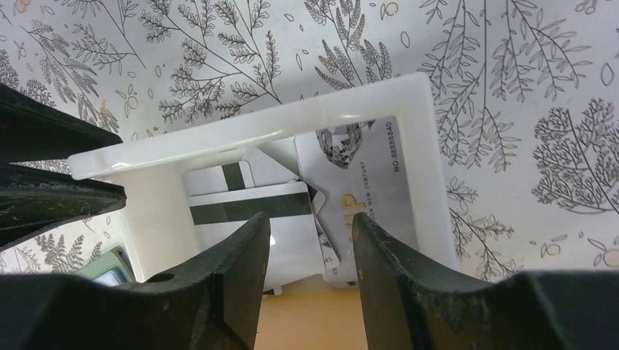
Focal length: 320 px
Depth-wise, the surface at 499,228 or the surface at 560,36: which comes first?
=> The surface at 560,36
Guess how far the surface at 341,142 is from the lens. Answer in millimetres.
=> 167 mm
Which is more close to camera, the surface at 314,57 or the surface at 124,47?
=> The surface at 314,57
Estimate how far from the lens the surface at 574,250 is. Answer in millimetres.
=> 157 mm
What's the distance from my viewpoint to the surface at 144,133, in millimetres?
=> 210 mm
Kindly provide the distance between the surface at 574,250 and the surface at 144,133. Answer in millimetres.
=> 259 mm
Measure the surface at 124,47 to the surface at 341,142, straight line. Answer in millimetres.
=> 155 mm
